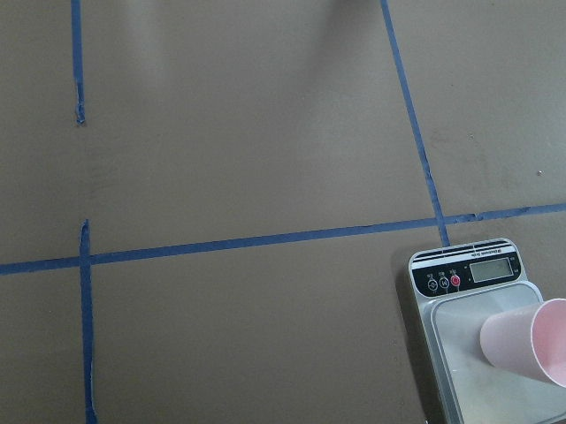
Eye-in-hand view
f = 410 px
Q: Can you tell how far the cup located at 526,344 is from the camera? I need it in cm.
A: 35.8 centimeters
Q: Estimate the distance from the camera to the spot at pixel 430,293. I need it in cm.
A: 45.3 centimeters
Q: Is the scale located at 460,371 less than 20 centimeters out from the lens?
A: nope
